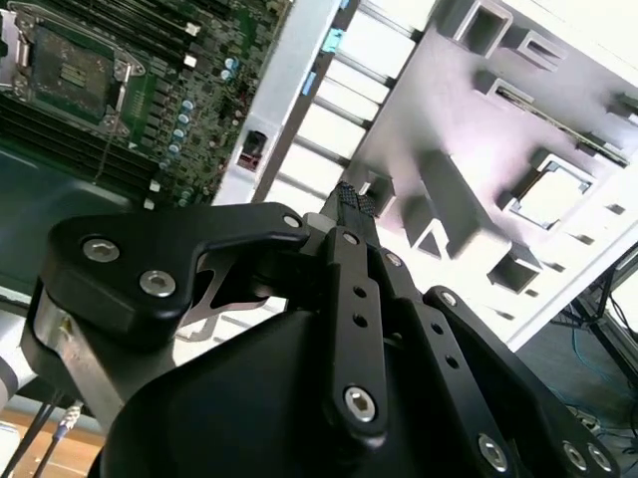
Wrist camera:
The depth of point x=534, y=371 is 169.3 centimetres.
Measured in 3D, the distance from point x=345, y=94 to point x=559, y=192 is 21.0 centimetres.
For point x=526, y=59 versus point x=559, y=192, closer to the camera is point x=526, y=59.
The estimated depth of point x=345, y=94 from the camera is 33.5 centimetres.
The camera is separated from point x=141, y=38 by 29.7 centimetres.
Comparing point x=273, y=162 and point x=210, y=29, the smaller distance from the camera belongs to point x=210, y=29.
The segment joining point x=273, y=162 and point x=210, y=29 has a length of 11.3 centimetres.
The 3D distance between point x=141, y=38 and point x=526, y=59 comes to 29.5 centimetres.
